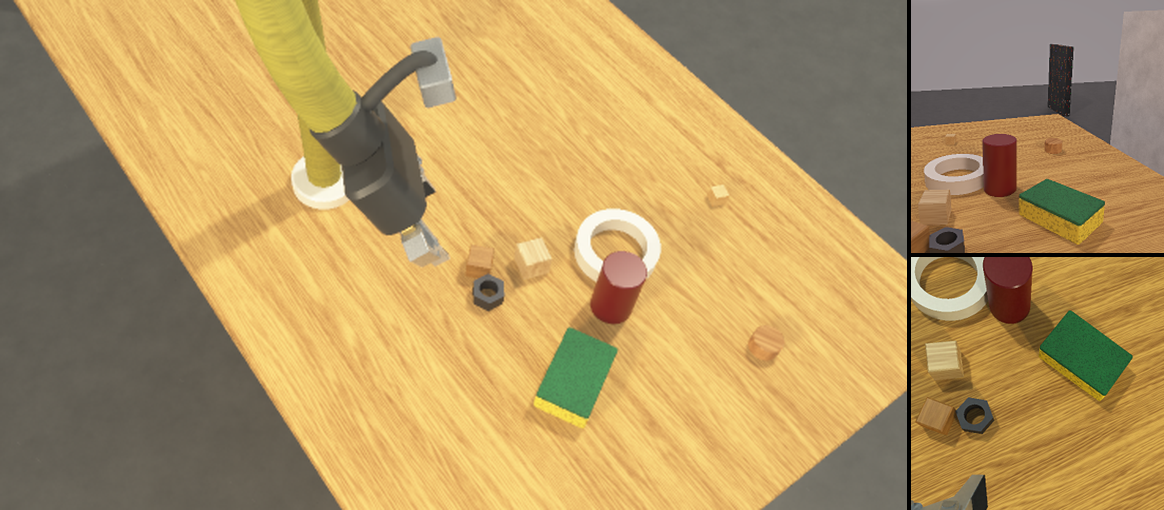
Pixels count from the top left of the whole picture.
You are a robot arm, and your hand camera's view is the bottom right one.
Along the viewing direction, how far away is the cylinder at (1008, 283)?
1) 25.7 cm
2) 40.9 cm
Answer: 2
How far off is the cube at (936, 416) from whoever took this picture?
1) 70.7 cm
2) 41.9 cm
3) 201.1 cm
4) 119.2 cm
Answer: 2
Work out how far the block at (944, 360) is from the camera's viewpoint.
1) 13.7 cm
2) 43.5 cm
3) 24.4 cm
Answer: 2
How far off is the point at (918, 312) from whoever took this picture?
1) 48.9 cm
2) 29.4 cm
Answer: 1
Roughly how far is the nut at (969, 406) from the point at (918, 312) in the actual scene?
1) 23.6 cm
2) 38.2 cm
3) 9.0 cm
4) 14.6 cm
Answer: 4
